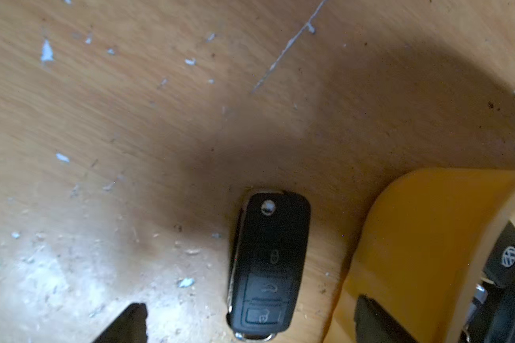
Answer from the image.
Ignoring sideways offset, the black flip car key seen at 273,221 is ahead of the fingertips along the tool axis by 1.3 inches.
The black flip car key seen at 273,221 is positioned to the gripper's right.
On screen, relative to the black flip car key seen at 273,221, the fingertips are lower.
